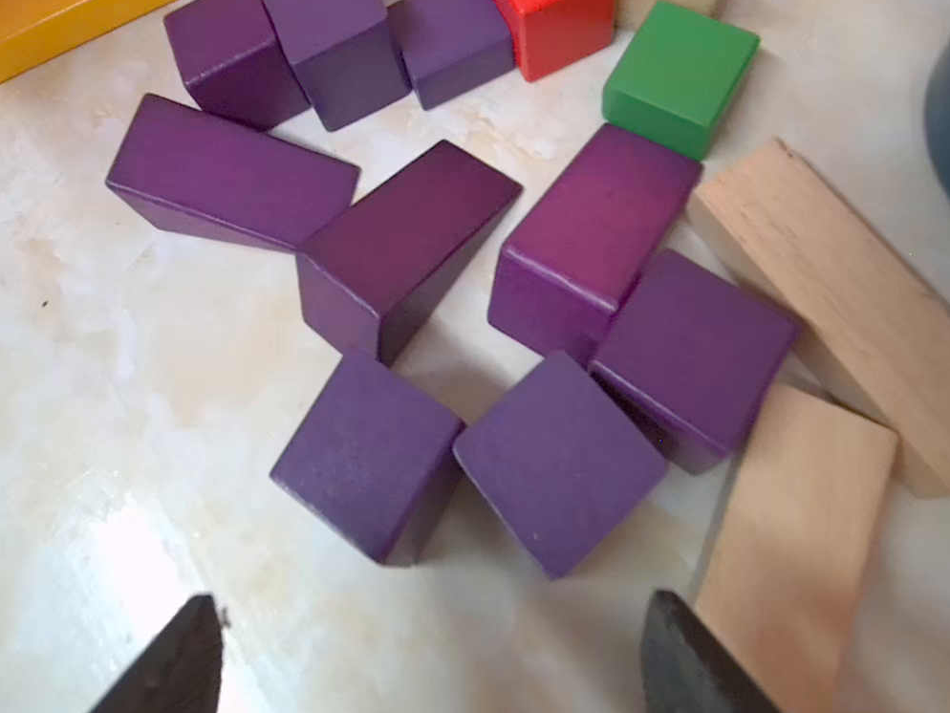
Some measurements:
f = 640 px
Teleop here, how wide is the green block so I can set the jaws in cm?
2.9
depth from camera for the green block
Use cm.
16.6
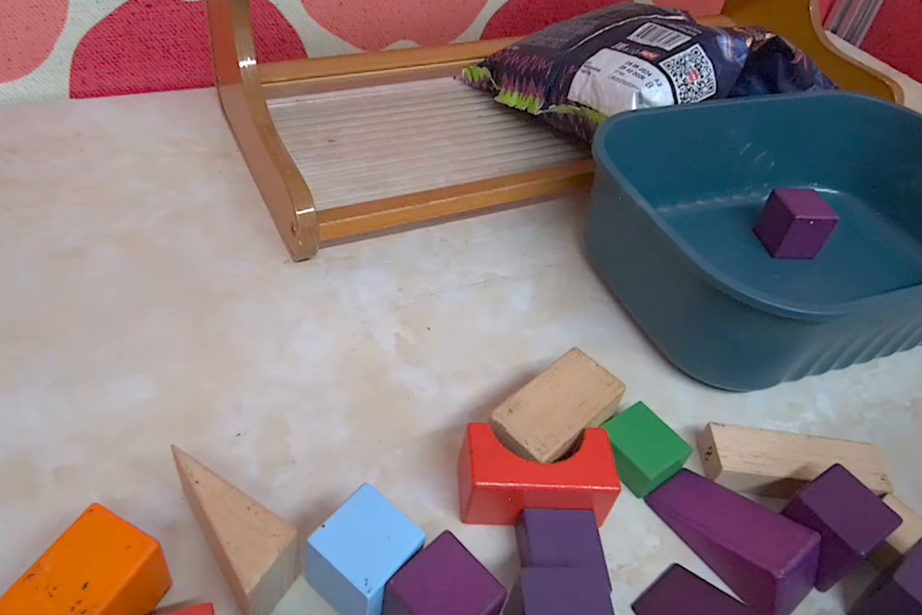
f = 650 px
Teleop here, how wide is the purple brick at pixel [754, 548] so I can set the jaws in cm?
3.0
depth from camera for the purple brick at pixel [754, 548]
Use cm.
24.6
